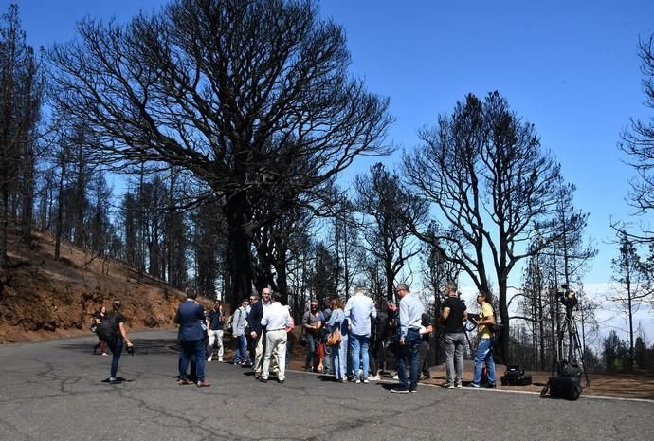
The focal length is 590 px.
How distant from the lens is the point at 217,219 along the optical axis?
32469mm

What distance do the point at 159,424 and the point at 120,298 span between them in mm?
40146

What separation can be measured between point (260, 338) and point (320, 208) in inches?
412

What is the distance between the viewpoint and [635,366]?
3238 centimetres

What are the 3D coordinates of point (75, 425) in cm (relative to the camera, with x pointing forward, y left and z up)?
(725, 312, -254)

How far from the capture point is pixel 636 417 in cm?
770

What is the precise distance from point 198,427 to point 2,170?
26154 millimetres

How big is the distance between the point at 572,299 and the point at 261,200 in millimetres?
17419

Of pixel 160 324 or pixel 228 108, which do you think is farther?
pixel 160 324

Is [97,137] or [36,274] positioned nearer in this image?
[97,137]

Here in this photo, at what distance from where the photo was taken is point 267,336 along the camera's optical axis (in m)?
11.7

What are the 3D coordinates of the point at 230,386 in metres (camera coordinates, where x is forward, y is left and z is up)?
(10.91, 1.79, -3.09)

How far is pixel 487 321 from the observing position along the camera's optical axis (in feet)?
36.7

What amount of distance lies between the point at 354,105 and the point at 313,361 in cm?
1093

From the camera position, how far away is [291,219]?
30.9m

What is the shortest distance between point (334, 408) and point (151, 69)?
624 inches

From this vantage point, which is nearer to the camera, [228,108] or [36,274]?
[228,108]

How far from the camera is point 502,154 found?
2722 cm

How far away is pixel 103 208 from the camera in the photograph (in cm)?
5878

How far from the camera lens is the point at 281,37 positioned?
2117 cm

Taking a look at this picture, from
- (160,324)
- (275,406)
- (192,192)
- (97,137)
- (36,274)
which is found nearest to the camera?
(275,406)

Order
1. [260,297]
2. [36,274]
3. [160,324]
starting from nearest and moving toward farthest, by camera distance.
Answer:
[260,297] → [36,274] → [160,324]

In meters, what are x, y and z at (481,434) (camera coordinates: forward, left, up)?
(6.79, -1.79, -2.48)
